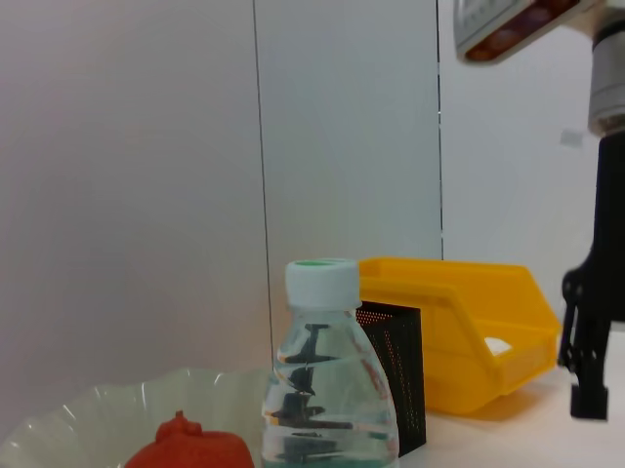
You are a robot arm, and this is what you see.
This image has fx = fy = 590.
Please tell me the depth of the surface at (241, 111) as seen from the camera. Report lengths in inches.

25.1 in

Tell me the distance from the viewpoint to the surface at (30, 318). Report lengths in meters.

0.478 m

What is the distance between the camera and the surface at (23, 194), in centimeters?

47.2 cm

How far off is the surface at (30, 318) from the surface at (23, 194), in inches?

3.9 in

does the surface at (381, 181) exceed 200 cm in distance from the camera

no

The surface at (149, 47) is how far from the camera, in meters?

0.552 m

